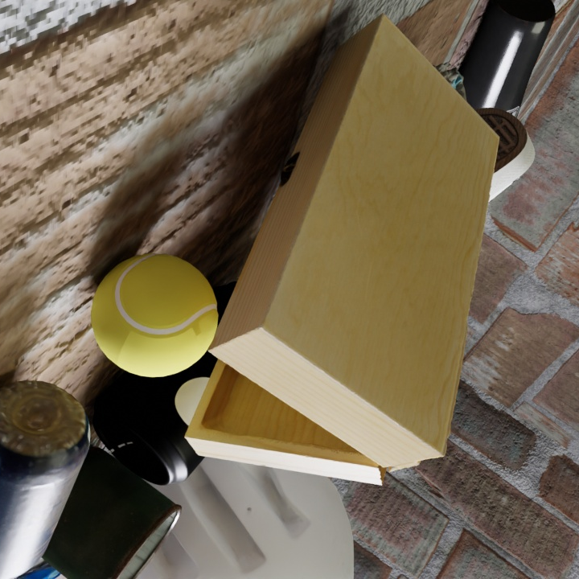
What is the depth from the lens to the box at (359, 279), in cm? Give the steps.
Edge pixels: (386, 17), (261, 463)
Physical size across the view: about 28.9 cm
Size in the image = sqrt((386 - 261)^2 + (463 - 17)^2) = 463 px
Focal length: about 740 px
Distance = focal length * physical size / size in the image = 740 * 28.9 / 463 = 46.2 cm
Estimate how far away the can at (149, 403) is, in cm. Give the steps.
Edge pixels: (215, 286), (177, 482)
Physical size across the view: about 14.2 cm
Size in the image = sqrt((215 - 177)^2 + (482 - 286)^2) = 200 px
Distance = focal length * physical size / size in the image = 740 * 14.2 / 200 = 52.5 cm
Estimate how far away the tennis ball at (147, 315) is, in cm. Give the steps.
Edge pixels: (90, 315), (218, 315)
Physical size across the view: about 6.8 cm
Size in the image = 218 - 90 = 128 px
Distance = focal length * physical size / size in the image = 740 * 6.8 / 128 = 39.3 cm
